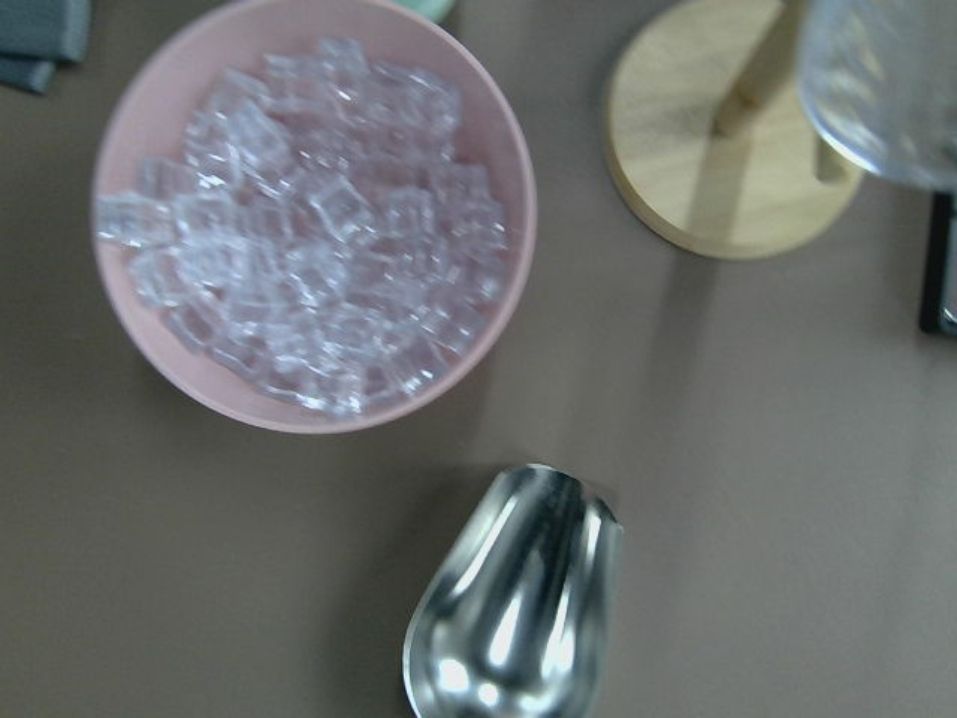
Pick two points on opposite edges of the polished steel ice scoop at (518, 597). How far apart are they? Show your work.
Physical span ~ 9.3 cm
Edge pixels: (430, 583), (607, 611)
Apparent span = sqrt((607 - 430)**2 + (611 - 583)**2) = 179 px
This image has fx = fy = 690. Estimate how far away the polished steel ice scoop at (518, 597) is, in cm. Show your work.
Distance = focal length * physical span / apparent span = 690 * 9.3 / 179 = 35.8 cm
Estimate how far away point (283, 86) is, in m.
0.337
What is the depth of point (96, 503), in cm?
39.3
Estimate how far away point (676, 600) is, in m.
0.380
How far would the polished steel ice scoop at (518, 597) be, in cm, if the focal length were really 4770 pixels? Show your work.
Distance = focal length * physical span / apparent span = 4770 * 9.3 / 179 = 247.8 cm
